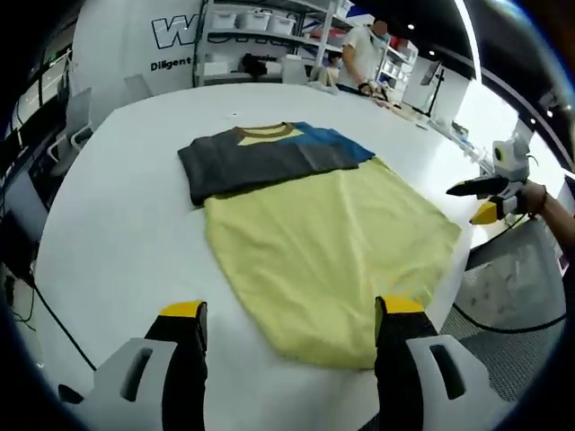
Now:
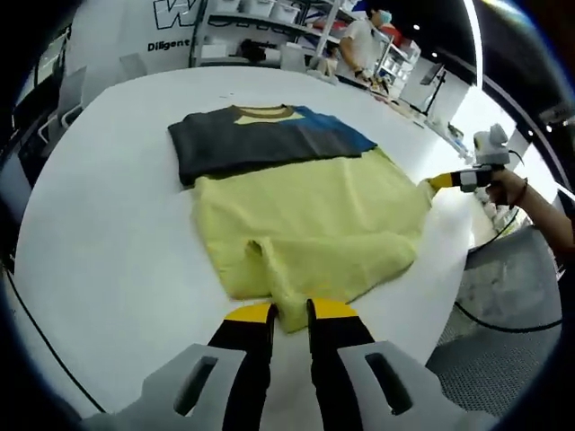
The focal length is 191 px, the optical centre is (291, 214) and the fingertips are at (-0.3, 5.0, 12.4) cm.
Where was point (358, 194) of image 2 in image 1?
[356, 204]
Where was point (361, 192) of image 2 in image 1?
[359, 202]
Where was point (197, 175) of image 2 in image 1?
[206, 196]
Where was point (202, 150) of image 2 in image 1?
[209, 173]
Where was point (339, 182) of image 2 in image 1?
[337, 194]
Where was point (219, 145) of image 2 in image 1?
[225, 168]
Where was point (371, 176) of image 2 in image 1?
[368, 186]
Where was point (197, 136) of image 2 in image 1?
[204, 159]
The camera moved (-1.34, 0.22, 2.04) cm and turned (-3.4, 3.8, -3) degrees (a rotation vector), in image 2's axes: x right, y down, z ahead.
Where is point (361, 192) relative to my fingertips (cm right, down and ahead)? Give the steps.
Same point in image 1: (359, 202)
Lens distortion: small
Without the rotation = (359, 202) rotated by (3.4, -3.8, 3) degrees = (346, 194)
Disparity in x = 346 - 361 = -15 px
Pixels from centre = 346 - 291 = 55 px
Depth = (focal length × move right - pixels from centre × move ahead) / disparity = (191 × (-1.34) - 55 × 2.04) / (-15) = (-255.94 - 112.2) / (-15) = -368.14 / (-15) = 24.5 cm
Right of the camera ≈ 9.5 cm
Down from the camera ≈ -3.0 cm
Offset = (right, down, depth) - fingertips = (9.5, -3.0, 24.5) - (-0.3, 5.0, 12.4) = (9.8, -8.0, 12.1) cm
Would closing now pinch that exact spot? no
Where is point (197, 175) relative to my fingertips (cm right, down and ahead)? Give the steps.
Same point in image 1: (206, 196)
Lens distortion: small
Without the rotation = (206, 196) rotated by (3.4, -3.8, 3) degrees = (191, 179)
Disparity in x = 191 - 197 = -6 px, too small to triangulate
Estimated depth ≈ 17.2 cm
Right of the camera ≈ -9.5 cm
Down from the camera ≈ -4.0 cm
Offset = (right, down, depth) - fingertips = (-9.5, -4.0, 17.2) - (-0.3, 5.0, 12.4) = (-9.2, -9.0, 4.8) cm
Would closing now pinch that exact spot? no
